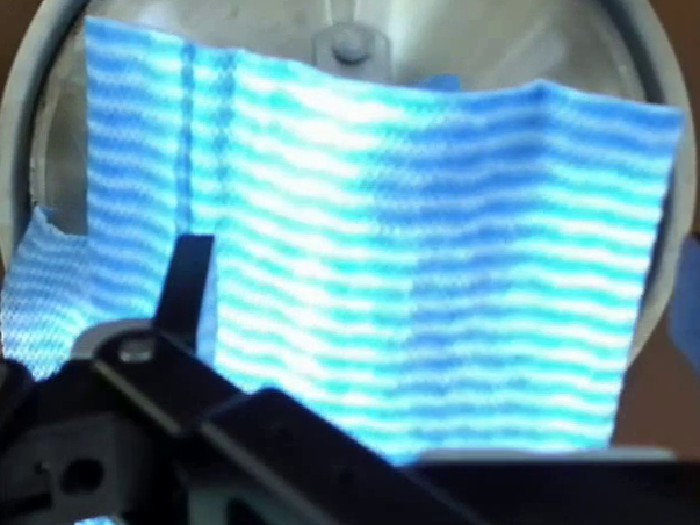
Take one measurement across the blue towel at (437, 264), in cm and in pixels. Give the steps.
True size ≈ 12.3 cm
Endpoints: (88, 193), (639, 306)
Size in the image = sqrt((639 - 88)^2 + (306 - 193)^2) = 562 px
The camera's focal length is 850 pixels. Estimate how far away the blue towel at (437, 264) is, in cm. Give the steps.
Distance from the camera = focal length * true size / size in the image = 850 * 12.3 / 562 = 18.6 cm
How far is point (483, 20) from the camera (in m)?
0.226
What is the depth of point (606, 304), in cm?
18.3
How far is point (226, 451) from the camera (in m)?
0.088
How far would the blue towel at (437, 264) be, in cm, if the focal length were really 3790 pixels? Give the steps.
Distance from the camera = focal length * true size / size in the image = 3790 * 12.3 / 562 = 82.9 cm
